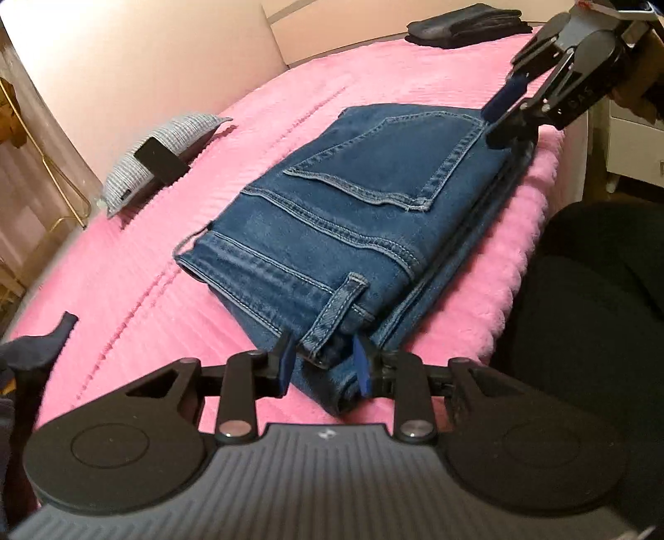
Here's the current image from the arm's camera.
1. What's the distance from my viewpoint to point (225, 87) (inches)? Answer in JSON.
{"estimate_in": 49}
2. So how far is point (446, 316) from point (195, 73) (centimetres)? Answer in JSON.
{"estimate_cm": 151}
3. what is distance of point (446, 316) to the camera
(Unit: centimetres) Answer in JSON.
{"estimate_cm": 19}
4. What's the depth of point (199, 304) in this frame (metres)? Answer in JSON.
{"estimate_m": 0.30}
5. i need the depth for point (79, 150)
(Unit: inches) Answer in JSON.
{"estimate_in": 34}
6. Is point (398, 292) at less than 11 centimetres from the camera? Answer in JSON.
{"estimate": false}
